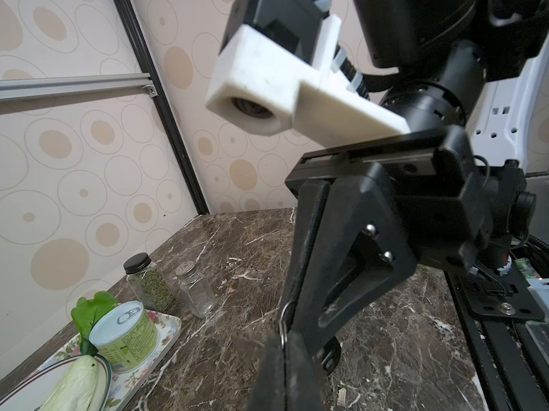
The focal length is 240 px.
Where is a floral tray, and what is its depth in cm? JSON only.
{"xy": [125, 382], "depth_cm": 33.9}
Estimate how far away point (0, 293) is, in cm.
44.5
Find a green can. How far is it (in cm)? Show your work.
Pixel: (125, 337)
Endpoints: (108, 312), (144, 360)
Apparent span = sqrt((144 - 108)^2 + (360 - 312)^2) = 60 px
True span ≈ 9.3 cm
Depth = focal length * true span / apparent span = 240 * 9.3 / 60 = 37.2 cm
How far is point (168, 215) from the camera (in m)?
0.797
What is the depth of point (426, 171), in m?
0.105
